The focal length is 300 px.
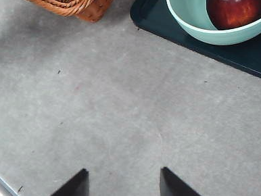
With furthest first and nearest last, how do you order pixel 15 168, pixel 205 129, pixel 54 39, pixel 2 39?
pixel 2 39, pixel 54 39, pixel 15 168, pixel 205 129

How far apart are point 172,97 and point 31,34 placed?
0.251 m

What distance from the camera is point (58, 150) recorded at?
1.188ft

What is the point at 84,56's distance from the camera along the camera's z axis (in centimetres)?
41.0

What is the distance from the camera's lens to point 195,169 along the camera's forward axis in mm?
299

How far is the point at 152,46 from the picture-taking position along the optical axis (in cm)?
37.7

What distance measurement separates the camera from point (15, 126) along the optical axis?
401mm

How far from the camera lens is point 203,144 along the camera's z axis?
12.08 inches

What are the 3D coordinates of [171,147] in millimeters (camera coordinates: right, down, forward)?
(42, 52, 316)

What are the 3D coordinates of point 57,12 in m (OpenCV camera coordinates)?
(-0.089, -0.105, 0.375)

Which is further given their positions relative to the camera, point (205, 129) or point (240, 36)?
point (205, 129)

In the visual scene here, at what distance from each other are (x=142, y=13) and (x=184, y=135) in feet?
0.575

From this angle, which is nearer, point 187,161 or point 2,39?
point 187,161

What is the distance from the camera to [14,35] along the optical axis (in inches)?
18.77

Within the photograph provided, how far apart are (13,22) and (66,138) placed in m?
0.237

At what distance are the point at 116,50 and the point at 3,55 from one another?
190 millimetres

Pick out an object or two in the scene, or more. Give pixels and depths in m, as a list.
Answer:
- bowl (191, 9): 0.345 m

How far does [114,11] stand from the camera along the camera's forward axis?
0.423 metres
